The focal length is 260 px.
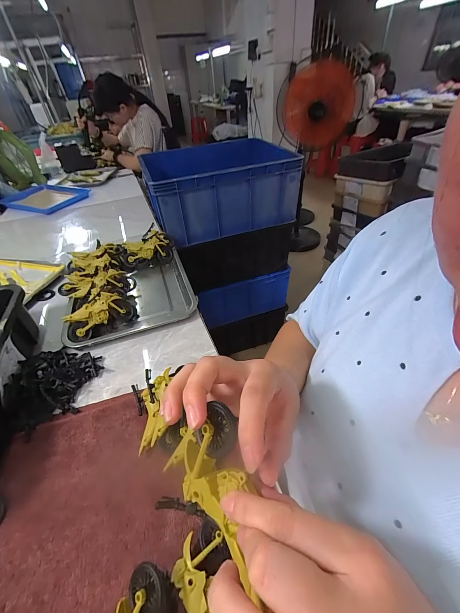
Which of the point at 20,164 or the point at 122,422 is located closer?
the point at 122,422

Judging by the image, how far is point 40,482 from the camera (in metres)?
0.324

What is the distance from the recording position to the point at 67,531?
0.936 feet

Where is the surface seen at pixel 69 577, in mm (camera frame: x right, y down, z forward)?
(-158, 267, 260)

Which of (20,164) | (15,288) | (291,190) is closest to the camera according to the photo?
(15,288)

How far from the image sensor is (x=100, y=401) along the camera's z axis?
0.408m

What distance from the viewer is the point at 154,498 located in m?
0.301

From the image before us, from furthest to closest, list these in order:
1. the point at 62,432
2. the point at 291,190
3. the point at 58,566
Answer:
1. the point at 291,190
2. the point at 62,432
3. the point at 58,566

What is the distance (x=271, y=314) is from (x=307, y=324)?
1.035 m

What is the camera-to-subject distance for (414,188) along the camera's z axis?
4.435 feet

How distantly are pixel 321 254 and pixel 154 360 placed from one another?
2.012 meters

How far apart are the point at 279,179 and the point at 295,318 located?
0.712m

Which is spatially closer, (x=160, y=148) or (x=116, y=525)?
(x=116, y=525)

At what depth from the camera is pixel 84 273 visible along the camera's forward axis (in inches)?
25.05

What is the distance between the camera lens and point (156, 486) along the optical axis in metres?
0.310

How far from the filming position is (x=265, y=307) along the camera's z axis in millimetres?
1344

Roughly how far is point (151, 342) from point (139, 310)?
4.10 inches

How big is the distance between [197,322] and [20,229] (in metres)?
1.015

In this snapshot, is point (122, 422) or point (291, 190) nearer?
point (122, 422)

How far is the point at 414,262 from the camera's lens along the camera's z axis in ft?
0.732

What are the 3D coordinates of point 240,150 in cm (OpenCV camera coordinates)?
(4.5, -66.1, 111.8)

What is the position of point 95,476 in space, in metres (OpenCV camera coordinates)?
(-0.166, 0.209, 0.325)

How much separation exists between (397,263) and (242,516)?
230 millimetres
